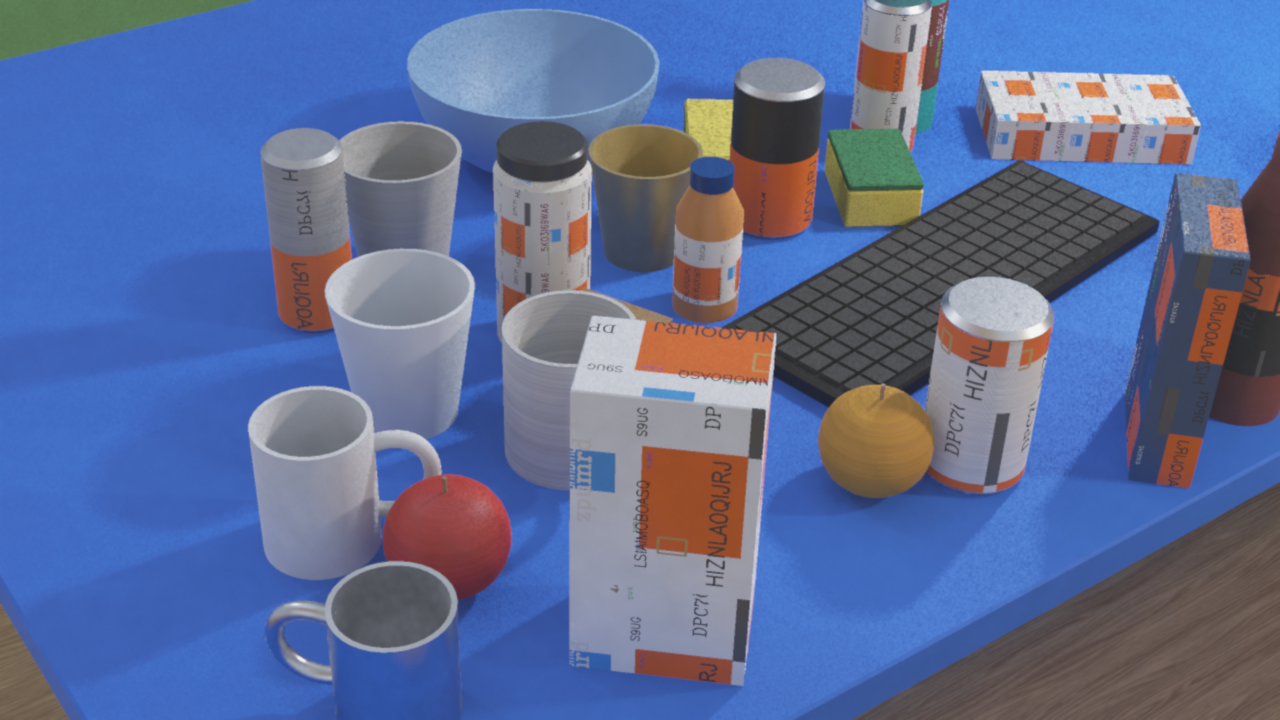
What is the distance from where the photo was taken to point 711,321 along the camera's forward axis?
121.9 centimetres

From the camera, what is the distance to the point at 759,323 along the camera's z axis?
1.191m

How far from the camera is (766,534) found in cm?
103.7

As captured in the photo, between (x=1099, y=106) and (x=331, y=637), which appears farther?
(x=1099, y=106)

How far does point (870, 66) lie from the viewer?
1.375m

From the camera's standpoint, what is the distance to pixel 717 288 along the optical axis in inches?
47.40

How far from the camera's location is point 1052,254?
1275mm

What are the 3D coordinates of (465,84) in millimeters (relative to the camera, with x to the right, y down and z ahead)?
(-144, -227, 1439)

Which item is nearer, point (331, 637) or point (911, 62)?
point (331, 637)

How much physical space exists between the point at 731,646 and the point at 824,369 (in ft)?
0.936

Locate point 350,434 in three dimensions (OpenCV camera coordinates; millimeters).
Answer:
(-168, 43, 1011)

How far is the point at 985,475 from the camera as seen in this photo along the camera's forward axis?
3.473ft

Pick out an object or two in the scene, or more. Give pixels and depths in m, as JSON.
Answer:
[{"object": "box", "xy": [1185, 328], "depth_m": 1.019}, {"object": "cup", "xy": [403, 357], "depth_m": 1.051}]

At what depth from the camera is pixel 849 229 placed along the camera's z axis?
1330 millimetres

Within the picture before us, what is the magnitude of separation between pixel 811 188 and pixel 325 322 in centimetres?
37.5

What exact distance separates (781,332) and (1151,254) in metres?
0.320

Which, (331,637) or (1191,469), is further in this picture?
(1191,469)

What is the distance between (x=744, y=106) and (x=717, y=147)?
10.2 centimetres
